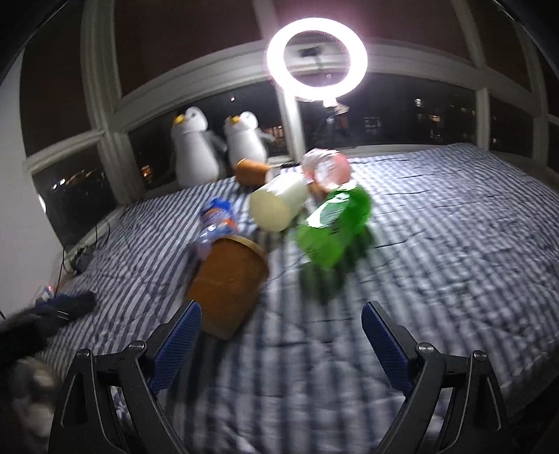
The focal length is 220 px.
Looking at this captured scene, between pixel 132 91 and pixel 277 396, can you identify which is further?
pixel 132 91

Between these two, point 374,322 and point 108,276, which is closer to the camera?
point 374,322

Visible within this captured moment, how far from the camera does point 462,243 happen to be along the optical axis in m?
0.23

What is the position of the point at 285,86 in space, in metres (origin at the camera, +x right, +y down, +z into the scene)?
(0.014, -0.459, 0.517)

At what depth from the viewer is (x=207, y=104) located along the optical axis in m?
0.64

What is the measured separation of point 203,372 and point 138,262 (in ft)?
0.94

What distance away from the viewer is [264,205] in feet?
1.08

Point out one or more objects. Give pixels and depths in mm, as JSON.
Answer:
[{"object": "cup", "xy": [229, 279], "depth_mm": 186}]

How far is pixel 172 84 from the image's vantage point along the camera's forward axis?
533 mm

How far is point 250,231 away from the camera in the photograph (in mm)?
364

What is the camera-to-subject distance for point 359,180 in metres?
0.46

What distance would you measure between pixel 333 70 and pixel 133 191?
925 millimetres

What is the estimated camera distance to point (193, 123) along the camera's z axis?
571 millimetres

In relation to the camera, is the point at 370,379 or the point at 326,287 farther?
the point at 326,287

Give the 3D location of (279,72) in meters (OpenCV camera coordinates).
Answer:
(-0.003, -0.481, 0.471)

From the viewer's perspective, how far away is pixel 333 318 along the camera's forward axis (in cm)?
19.7

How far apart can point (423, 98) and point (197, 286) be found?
96.8 cm

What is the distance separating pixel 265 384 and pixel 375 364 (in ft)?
0.31
